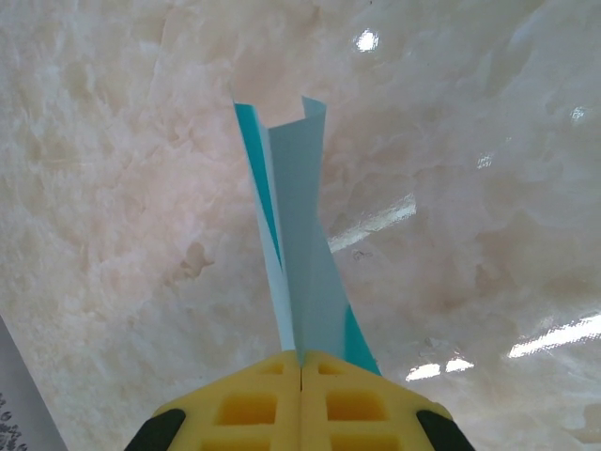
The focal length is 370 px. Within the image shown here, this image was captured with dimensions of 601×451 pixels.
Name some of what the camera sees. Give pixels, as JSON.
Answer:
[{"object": "folded cyan paper", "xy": [299, 272]}]

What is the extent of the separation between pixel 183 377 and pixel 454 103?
35.5cm

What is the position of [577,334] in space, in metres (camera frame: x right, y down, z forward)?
(0.147, 0.056, 0.194)

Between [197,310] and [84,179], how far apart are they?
19.2cm

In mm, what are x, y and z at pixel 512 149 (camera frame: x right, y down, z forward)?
(110, -41, 190)

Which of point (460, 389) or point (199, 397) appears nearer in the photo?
point (199, 397)

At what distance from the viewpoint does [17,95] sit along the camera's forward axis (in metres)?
0.421

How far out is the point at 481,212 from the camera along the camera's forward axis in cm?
20.4

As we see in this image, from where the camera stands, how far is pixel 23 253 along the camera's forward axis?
20.10 inches

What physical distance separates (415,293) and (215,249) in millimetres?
168

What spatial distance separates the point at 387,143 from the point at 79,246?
0.381 meters

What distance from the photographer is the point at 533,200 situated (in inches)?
7.51

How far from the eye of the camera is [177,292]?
0.356 metres

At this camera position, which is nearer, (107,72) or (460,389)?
(460,389)

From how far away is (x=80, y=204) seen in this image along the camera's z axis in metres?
0.407

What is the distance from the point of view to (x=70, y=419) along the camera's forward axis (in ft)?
1.846

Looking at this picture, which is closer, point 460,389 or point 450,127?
point 450,127

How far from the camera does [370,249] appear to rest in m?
0.243
